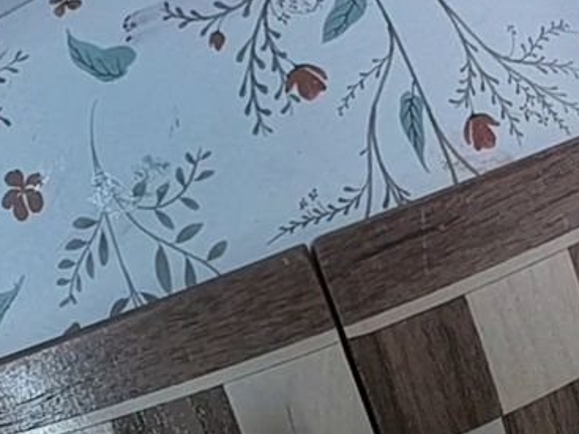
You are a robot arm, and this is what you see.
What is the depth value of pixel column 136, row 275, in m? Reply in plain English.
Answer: Depth: 0.15 meters.
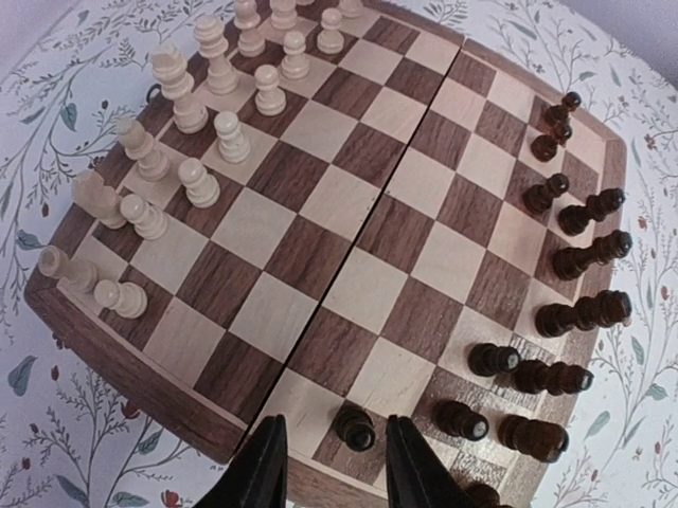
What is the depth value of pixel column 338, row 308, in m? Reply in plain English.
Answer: Depth: 0.15 meters.
